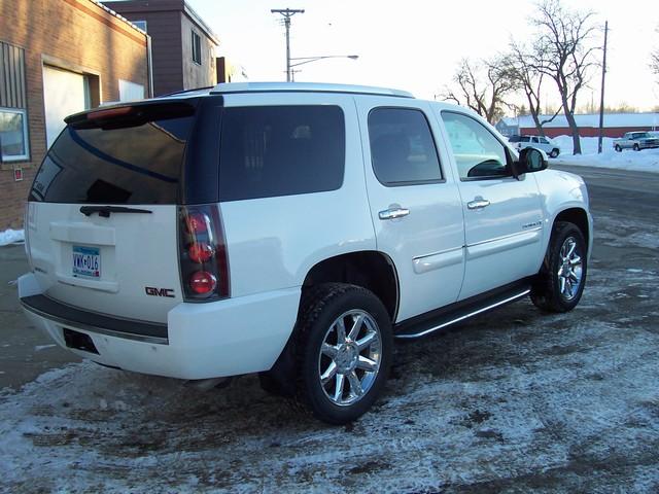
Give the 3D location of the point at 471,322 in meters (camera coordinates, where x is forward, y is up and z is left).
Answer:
(5.83, -0.70, -1.31)

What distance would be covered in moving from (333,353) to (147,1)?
75.0 feet

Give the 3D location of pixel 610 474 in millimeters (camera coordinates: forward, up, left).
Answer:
(3160, -1140, -1402)

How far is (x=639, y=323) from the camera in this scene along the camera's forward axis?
5.65 m

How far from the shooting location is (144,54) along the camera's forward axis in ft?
60.2

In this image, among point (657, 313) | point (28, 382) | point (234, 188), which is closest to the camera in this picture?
point (234, 188)

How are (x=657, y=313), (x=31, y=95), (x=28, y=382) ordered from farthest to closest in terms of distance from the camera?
1. (x=31, y=95)
2. (x=657, y=313)
3. (x=28, y=382)

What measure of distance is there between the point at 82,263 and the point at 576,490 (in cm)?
281

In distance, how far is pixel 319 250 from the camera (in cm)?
353

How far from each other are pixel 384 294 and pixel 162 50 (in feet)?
73.2

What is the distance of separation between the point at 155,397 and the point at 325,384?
130cm

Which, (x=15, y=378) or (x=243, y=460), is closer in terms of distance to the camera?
(x=243, y=460)

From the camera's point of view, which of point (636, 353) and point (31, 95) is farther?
point (31, 95)

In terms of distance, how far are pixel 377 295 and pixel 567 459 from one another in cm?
151

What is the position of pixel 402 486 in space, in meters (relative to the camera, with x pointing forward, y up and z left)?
(3.09, -1.17, -0.35)

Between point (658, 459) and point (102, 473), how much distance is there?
9.45 ft

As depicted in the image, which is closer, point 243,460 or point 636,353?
point 243,460

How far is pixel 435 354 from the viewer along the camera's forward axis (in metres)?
4.99

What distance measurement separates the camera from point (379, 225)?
3885 millimetres

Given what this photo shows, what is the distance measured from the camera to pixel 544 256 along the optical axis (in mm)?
5629

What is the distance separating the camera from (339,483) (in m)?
3.13

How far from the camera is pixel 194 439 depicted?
3645 millimetres

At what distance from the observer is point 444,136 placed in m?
4.64
